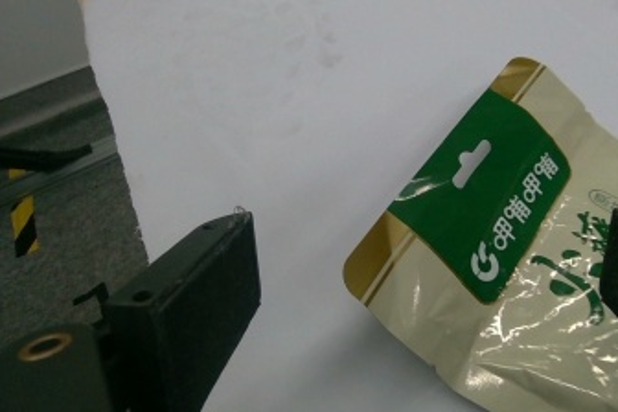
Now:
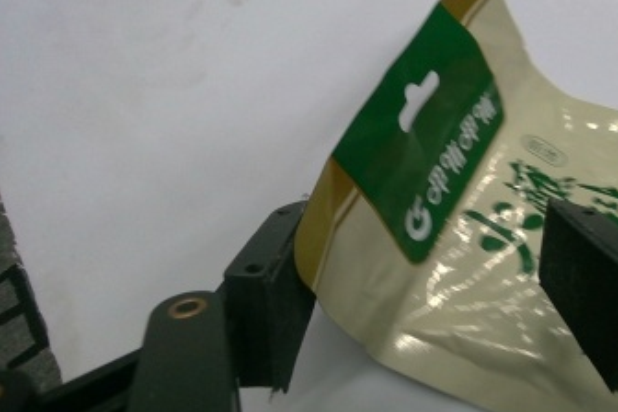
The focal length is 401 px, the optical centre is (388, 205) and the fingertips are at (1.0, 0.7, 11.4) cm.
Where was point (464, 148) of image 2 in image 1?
[528, 201]
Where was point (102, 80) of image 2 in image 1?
[218, 129]
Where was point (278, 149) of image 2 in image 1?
[361, 192]
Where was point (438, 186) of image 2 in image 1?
[504, 234]
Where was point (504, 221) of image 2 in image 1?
[571, 267]
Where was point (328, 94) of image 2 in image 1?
[406, 145]
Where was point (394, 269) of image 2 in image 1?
[462, 304]
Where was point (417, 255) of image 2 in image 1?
[487, 295]
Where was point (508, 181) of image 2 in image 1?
[576, 230]
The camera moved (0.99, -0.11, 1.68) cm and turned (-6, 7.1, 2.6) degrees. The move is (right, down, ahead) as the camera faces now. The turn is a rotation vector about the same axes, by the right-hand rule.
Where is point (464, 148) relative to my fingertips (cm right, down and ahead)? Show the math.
Same point in image 1: (528, 201)
Lens distortion: small, but the point shifts too little to triangulate reliably
Depth by eye ≈ 13.9 cm
Right of the camera = (x − centre x) × depth ÷ focal length = (464 − 388) × 13.9 ÷ 401 = 2.6 cm
Down from the camera = (y − centre y) × depth ÷ focal length = (148 − 205) × 13.9 ÷ 401 = -2.0 cm
From the fingertips = (right, down, depth) − fingertips = (2.6, -2.0, 13.9) − (1.0, 0.7, 11.4) = (1.6, -2.7, 2.5) cm
Between the fingers? no
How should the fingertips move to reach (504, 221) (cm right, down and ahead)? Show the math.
Same point in image 1: (571, 267)
Lens distortion: small, but the point shifts too little to triangulate reliably
Depth by eye ≈ 13.9 cm
Right of the camera = (x − centre x) × depth ÷ focal length = (504 − 388) × 13.9 ÷ 401 = 4.0 cm
Down from the camera = (y − centre y) × depth ÷ focal length = (221 − 205) × 13.9 ÷ 401 = 0.6 cm
From the fingertips = (right, down, depth) − fingertips = (4.0, 0.6, 13.9) − (1.0, 0.7, 11.4) = (3.0, -0.1, 2.5) cm
Between the fingers? no
